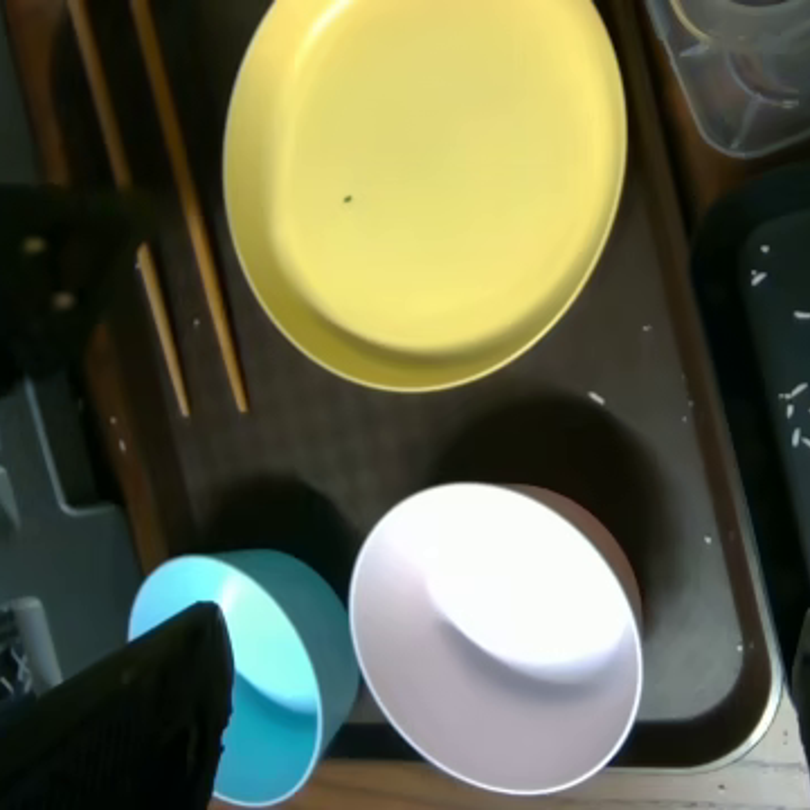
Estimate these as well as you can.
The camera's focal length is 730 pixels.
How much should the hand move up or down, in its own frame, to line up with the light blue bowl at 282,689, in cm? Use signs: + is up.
-22.2

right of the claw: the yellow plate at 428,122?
No

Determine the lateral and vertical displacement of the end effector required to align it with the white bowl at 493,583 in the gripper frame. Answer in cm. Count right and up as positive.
(-0.6, -12.9)

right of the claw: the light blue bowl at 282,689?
No

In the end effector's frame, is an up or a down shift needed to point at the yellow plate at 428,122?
up

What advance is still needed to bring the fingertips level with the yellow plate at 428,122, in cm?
25.0

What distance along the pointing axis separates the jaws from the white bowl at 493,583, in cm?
18.0

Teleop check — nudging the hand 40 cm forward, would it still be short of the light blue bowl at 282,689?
No

